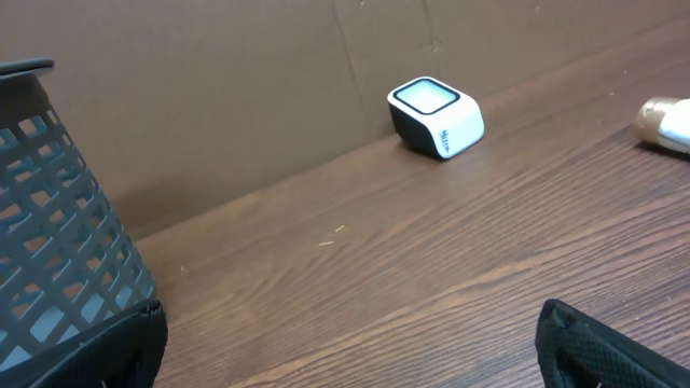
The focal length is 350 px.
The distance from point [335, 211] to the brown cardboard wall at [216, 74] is 29cm.
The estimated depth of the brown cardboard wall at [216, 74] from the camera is 54cm.
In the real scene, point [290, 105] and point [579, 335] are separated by 56cm, point to point.
